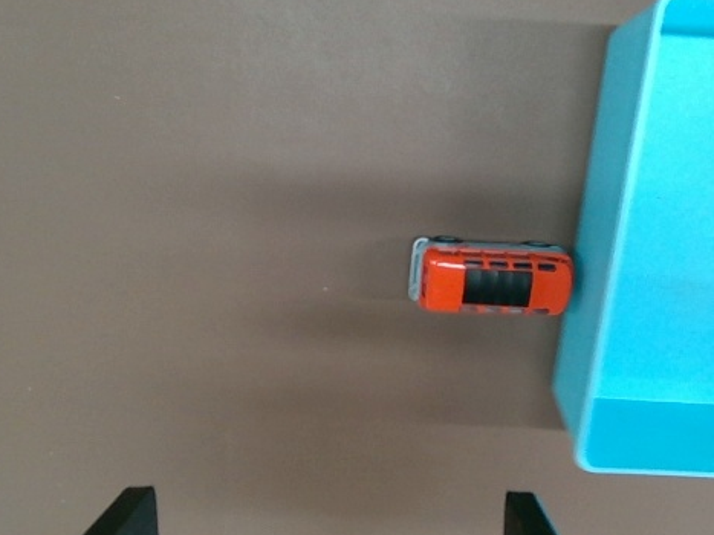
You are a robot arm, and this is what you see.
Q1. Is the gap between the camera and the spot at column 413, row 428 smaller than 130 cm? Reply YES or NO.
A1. YES

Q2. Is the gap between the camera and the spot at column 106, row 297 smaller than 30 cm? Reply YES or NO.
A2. NO

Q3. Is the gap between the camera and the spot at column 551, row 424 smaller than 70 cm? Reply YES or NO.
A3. YES

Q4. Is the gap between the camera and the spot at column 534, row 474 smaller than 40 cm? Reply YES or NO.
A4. NO

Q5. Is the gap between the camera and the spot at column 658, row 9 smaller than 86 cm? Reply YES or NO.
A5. YES

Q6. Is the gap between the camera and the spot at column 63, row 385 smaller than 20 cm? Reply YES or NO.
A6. NO

